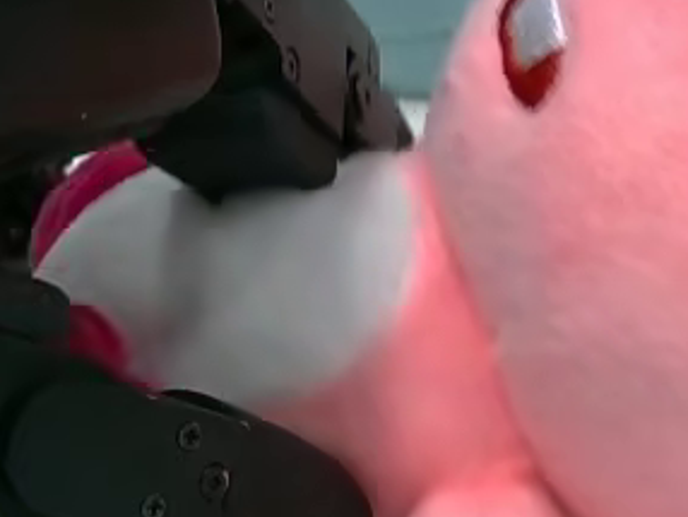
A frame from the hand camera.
the surface at (54, 393) z distance from camera = 0.097 m
viewer distance to the surface at (342, 349) = 0.126 m
distance from camera to the surface at (191, 371) = 0.127 m
camera-to-surface at (686, 323) distance = 0.106 m
true distance the surface at (54, 393) to the surface at (617, 330) = 0.063 m
depth of the surface at (648, 87) = 0.111 m
